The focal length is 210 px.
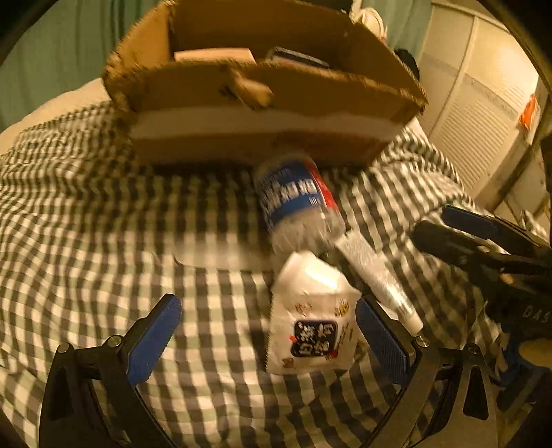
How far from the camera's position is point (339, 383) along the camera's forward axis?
4.81 inches

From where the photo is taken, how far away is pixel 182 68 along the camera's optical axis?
7.9 centimetres

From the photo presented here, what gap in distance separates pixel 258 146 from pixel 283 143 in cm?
2.1

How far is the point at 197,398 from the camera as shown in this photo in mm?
103

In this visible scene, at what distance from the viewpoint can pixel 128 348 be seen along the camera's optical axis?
5.7cm

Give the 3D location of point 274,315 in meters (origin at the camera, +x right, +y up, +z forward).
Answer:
(0.004, -0.051, 0.128)

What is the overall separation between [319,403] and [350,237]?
144 mm

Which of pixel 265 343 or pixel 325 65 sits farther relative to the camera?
pixel 325 65

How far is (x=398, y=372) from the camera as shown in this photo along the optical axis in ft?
0.187

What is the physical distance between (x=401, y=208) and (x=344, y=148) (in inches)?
3.62

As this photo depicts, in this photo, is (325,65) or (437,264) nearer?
(437,264)

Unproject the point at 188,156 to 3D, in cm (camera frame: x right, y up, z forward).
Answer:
(-6.9, 6.9, 16.8)

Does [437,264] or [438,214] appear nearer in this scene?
[437,264]

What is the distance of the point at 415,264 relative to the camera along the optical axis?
0.173 metres

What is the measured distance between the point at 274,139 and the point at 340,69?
0.706ft

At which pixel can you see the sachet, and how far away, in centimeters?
[310,327], 12.5 centimeters

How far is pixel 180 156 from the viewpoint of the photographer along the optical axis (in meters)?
0.164

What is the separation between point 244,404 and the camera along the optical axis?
0.107 m
